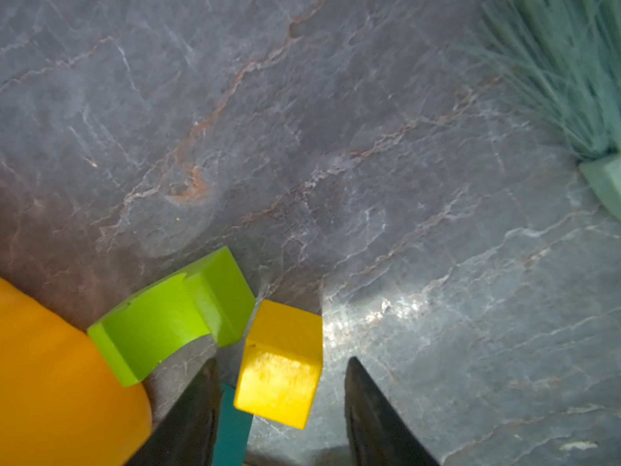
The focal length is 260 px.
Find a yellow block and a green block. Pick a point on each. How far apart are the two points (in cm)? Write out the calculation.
Yellow block: pixel (281, 363), depth: about 9.4 cm
Green block: pixel (196, 303), depth: about 9.4 cm
Offset across the image: about 3.7 cm
Depth offset = 9.4 - 9.4 = 0.0 cm
Distance = sqrt(offset across the image^2 + depth offset^2) = sqrt(3.7^2 + 0.0^2) = 3.7 cm
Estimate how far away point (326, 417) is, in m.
0.133
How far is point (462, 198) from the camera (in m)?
0.100
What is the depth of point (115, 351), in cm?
10.4
